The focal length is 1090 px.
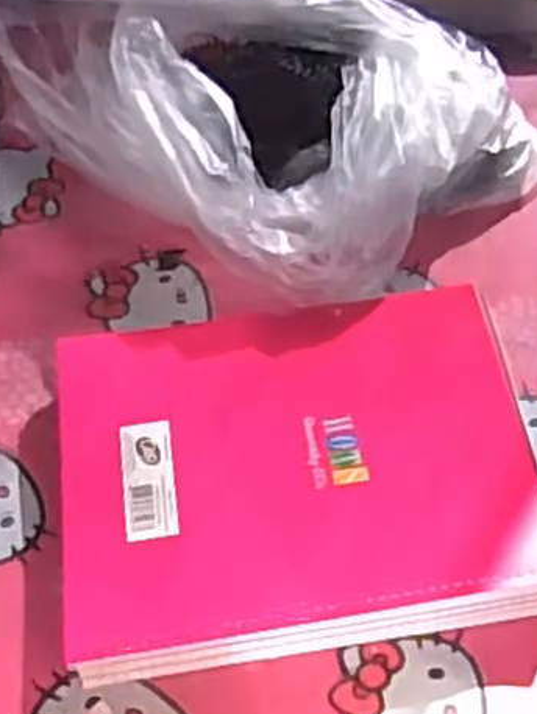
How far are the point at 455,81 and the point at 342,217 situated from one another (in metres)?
0.12

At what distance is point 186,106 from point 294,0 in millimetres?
106

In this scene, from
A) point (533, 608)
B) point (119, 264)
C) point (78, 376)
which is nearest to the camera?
point (533, 608)

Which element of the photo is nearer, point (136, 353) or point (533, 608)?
point (533, 608)

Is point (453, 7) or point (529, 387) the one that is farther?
point (453, 7)

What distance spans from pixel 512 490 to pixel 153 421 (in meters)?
0.20

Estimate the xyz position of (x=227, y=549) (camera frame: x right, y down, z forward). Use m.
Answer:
(-0.021, 0.100, 0.569)

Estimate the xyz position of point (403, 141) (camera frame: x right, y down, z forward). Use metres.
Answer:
(0.083, -0.132, 0.660)

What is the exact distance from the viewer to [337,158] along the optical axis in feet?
2.16

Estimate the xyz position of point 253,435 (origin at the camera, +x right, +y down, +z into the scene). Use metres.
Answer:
(-0.008, 0.043, 0.602)

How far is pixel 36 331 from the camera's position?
69.2cm

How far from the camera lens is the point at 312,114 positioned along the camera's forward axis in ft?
2.44

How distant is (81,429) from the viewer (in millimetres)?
610

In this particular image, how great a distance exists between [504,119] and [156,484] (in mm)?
349

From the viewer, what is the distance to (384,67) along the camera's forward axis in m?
0.69

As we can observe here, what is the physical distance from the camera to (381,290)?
2.211ft

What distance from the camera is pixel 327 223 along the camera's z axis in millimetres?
657

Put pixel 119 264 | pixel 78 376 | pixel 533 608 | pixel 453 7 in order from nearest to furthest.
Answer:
pixel 533 608
pixel 78 376
pixel 119 264
pixel 453 7

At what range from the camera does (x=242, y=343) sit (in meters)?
0.64

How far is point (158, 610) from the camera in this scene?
55.5cm

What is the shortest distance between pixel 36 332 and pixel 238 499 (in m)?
0.19

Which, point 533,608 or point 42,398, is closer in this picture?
point 533,608

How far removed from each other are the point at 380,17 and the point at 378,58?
0.093ft
